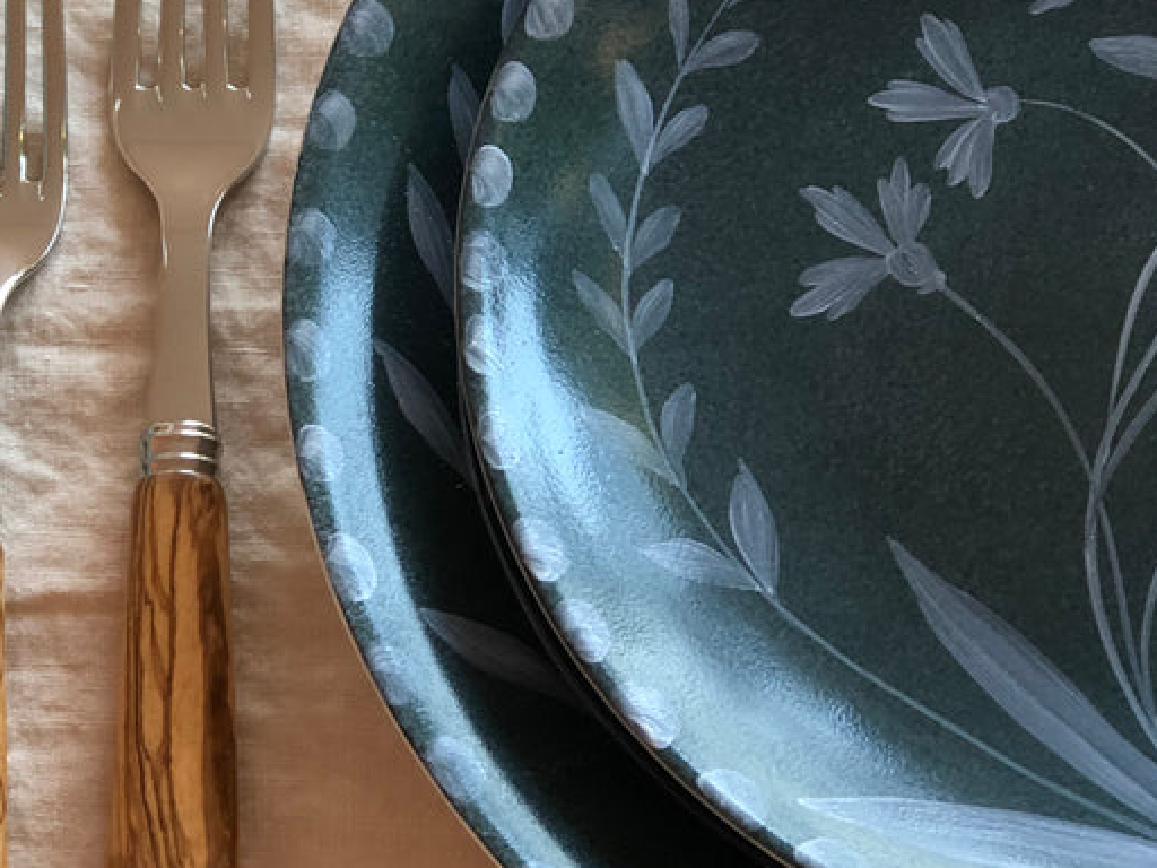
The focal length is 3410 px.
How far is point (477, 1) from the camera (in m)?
0.537
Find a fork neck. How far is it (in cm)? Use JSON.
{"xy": [181, 356], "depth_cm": 55.4}
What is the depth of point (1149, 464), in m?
0.516
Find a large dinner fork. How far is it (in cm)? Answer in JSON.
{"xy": [186, 500], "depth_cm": 53.8}
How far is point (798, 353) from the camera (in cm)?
52.4
